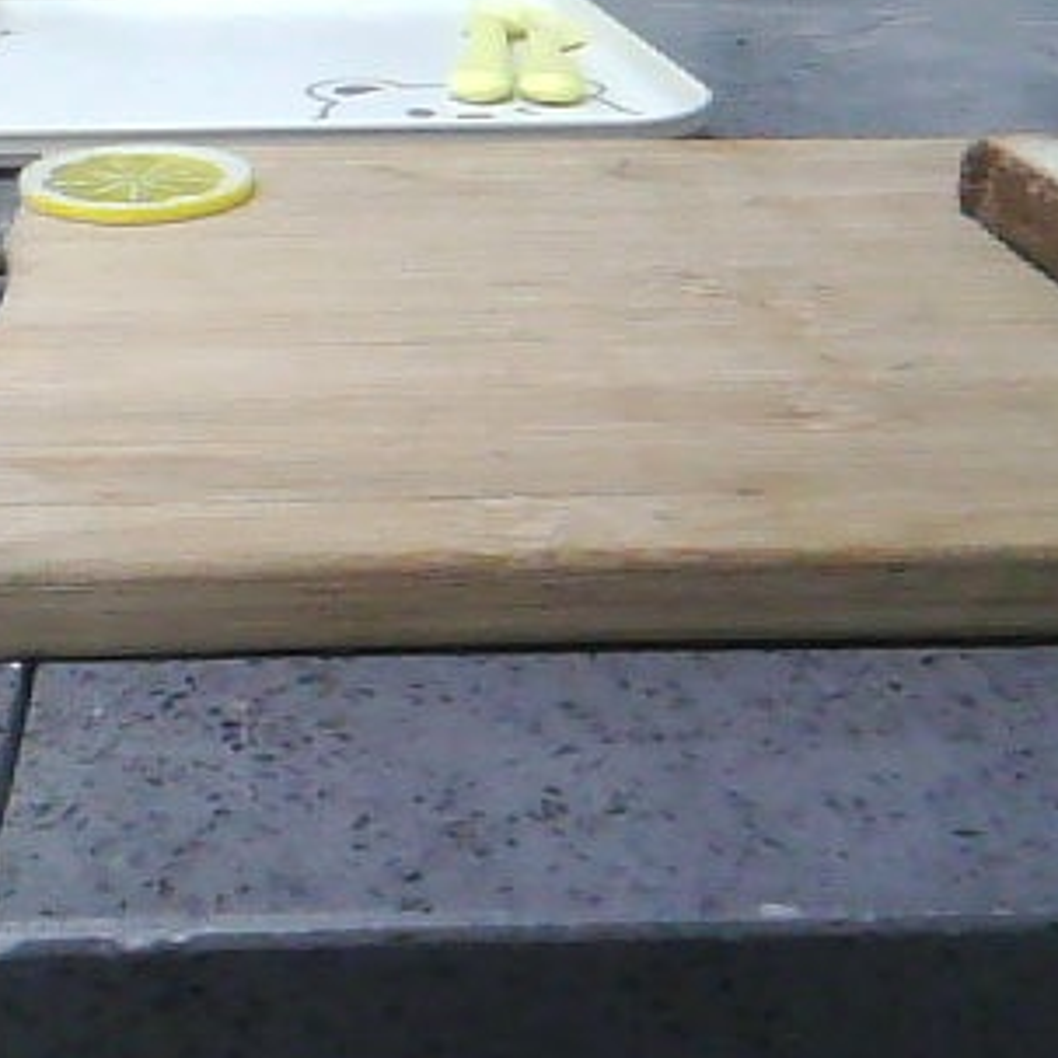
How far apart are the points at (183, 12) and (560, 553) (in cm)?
52.4
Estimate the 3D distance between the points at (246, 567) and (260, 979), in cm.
6.7
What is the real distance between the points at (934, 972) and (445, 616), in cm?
8.4
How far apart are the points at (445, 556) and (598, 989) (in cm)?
6.9
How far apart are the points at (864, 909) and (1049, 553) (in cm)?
7.6
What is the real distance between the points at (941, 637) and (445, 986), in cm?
10.1
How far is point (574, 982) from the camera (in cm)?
21.0
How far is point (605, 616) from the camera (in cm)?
25.8
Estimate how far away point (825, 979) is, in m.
0.212
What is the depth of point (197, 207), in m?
0.409
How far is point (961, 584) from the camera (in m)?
0.260
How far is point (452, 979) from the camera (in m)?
0.209
